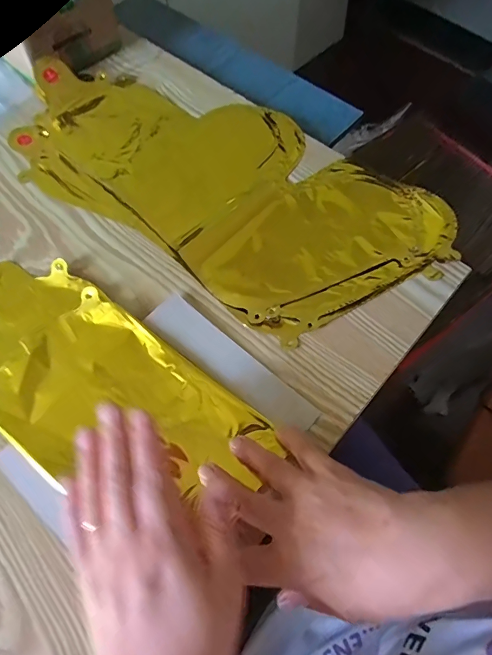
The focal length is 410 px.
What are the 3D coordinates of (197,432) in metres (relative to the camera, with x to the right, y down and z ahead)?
(-0.037, 0.082, 0.318)

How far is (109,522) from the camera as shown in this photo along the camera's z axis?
0.738 ft

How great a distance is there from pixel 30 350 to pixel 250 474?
0.692 ft

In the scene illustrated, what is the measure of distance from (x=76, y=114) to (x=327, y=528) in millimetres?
496

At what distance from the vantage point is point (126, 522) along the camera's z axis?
0.724ft

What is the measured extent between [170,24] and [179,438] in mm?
577

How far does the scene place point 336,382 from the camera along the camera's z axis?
34.2 cm

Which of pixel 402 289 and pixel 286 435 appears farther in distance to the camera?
pixel 402 289

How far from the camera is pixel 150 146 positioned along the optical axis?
458 mm

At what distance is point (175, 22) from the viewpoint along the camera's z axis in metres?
0.59

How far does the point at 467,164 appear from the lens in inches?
32.90

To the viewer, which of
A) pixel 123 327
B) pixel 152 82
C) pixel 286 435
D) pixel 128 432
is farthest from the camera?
pixel 152 82

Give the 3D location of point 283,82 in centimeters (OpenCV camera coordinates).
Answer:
(5.0, -32.6, 55.9)

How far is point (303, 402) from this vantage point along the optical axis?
1.095 ft

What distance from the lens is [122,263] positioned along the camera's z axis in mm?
393

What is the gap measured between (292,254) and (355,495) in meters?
0.23

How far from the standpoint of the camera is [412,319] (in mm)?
370

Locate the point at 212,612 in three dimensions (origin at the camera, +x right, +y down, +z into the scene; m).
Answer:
(-0.016, 0.140, 0.201)

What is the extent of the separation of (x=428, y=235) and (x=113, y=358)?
1.032 feet

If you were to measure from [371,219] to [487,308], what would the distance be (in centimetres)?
132.0

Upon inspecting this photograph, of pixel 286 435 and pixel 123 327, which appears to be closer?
pixel 286 435

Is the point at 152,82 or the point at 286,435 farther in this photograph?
the point at 152,82

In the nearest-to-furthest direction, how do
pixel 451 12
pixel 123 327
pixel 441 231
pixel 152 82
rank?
pixel 123 327 → pixel 441 231 → pixel 152 82 → pixel 451 12
